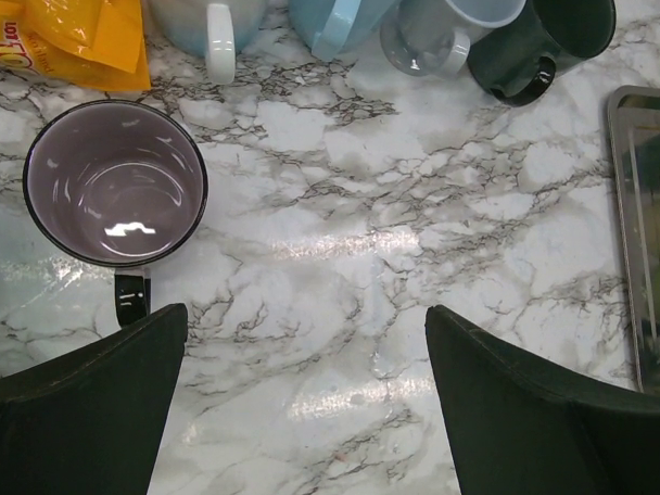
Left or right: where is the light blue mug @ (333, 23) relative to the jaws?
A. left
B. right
B. right
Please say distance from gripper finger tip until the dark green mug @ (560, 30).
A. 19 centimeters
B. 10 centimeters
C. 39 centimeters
C. 39 centimeters
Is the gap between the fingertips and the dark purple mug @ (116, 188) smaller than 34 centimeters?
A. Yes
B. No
A. Yes
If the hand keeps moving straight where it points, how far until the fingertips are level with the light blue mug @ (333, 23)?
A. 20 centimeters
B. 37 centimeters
A. 20 centimeters
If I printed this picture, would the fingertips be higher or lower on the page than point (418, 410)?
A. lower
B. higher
B. higher
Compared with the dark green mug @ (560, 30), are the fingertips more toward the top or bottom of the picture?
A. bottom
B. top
A. bottom
